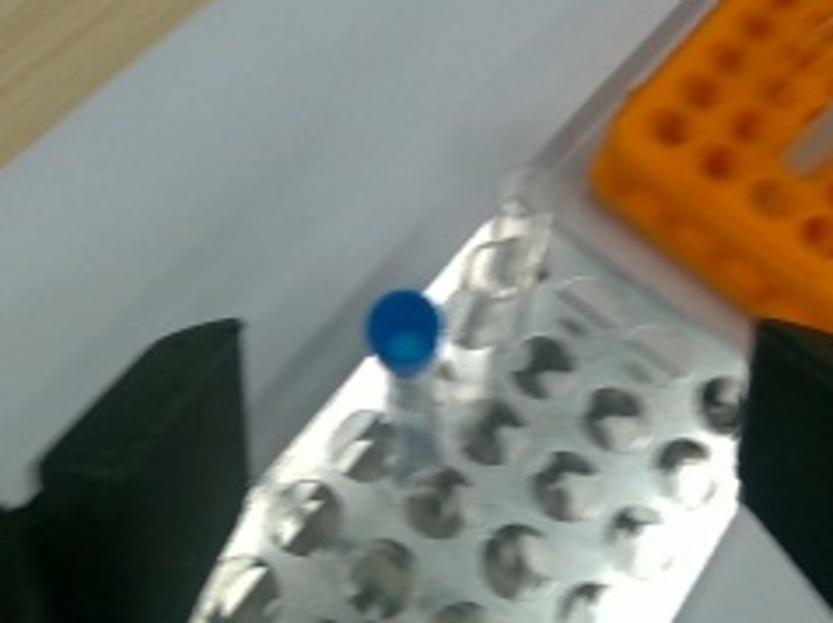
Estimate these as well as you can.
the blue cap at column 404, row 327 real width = 1.6 cm
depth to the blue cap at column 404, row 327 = 15.6 cm
